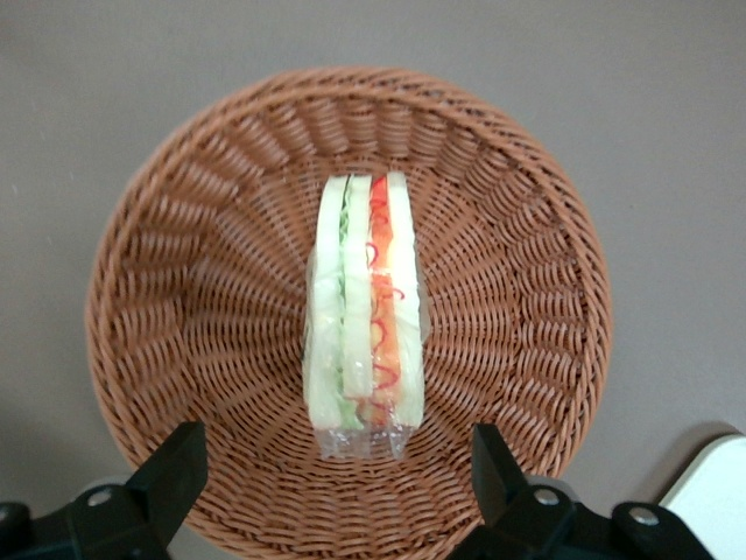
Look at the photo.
Of the basket near (175, 293) and the sandwich near (364, 308), the manipulator's fingertips sit nearer to the sandwich.
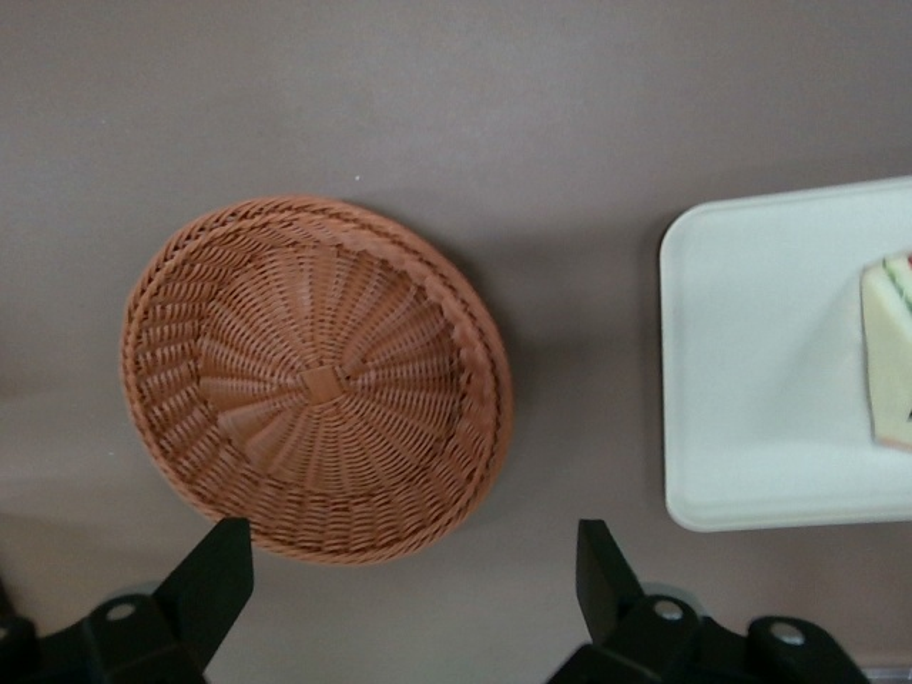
Of the sandwich and the reddish-brown basket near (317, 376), the manipulator's fingertips sit nearer to the reddish-brown basket.
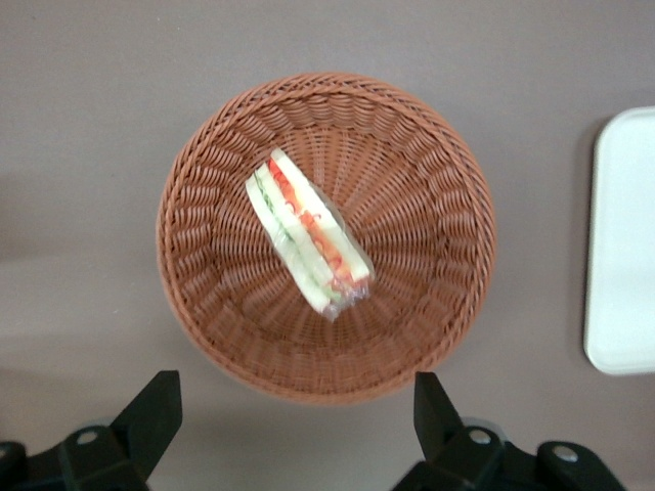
Of the sandwich and the tray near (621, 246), the manipulator's fingertips sit nearer to the sandwich.
